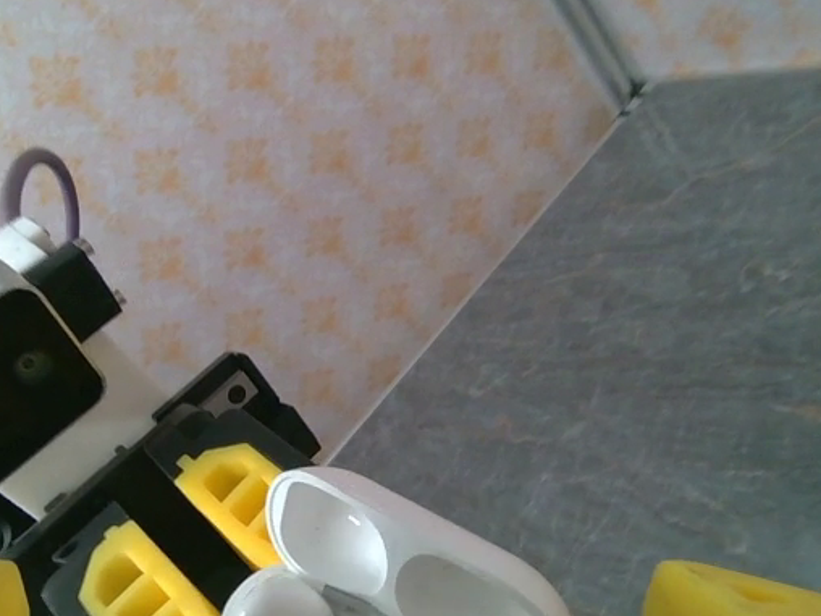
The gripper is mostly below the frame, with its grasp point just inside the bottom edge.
Does reaching the open lid located at 454,594 mean moving the hand left or right?
=> Right.
by how far is the open lid located at 454,594 above or below the gripper axis in the wrist cam image
In mm, please.
=> Down by 4 mm.
